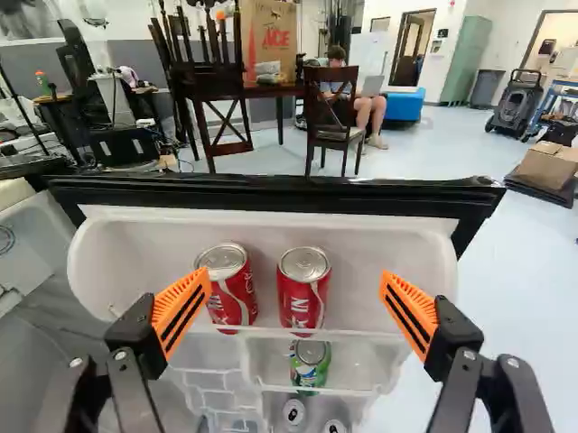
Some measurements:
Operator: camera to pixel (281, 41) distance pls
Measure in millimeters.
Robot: Maybe 1942 mm.
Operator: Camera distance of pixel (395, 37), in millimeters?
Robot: Looks like 5823 mm.
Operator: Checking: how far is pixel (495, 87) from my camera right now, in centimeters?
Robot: Roughly 512.8 cm from the viewpoint.
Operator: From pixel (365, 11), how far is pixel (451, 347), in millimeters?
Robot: roughly 8883 mm
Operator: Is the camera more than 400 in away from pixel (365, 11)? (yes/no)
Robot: no
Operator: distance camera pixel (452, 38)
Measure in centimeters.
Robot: Roughly 480.9 cm from the viewpoint.
